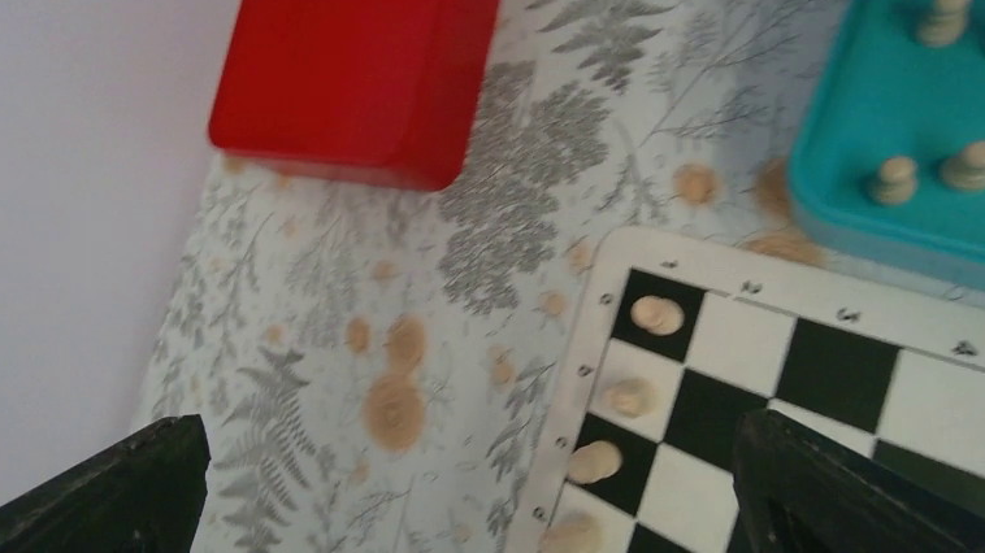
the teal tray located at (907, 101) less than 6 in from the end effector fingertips nope
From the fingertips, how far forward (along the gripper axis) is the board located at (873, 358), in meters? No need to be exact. 0.11 m
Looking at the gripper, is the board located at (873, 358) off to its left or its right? right
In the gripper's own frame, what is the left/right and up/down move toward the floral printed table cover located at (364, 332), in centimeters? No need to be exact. left 6 cm; down 14 cm
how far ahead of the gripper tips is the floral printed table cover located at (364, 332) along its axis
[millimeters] 232 mm
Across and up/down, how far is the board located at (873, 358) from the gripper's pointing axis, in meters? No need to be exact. right 0.16 m; down 0.07 m
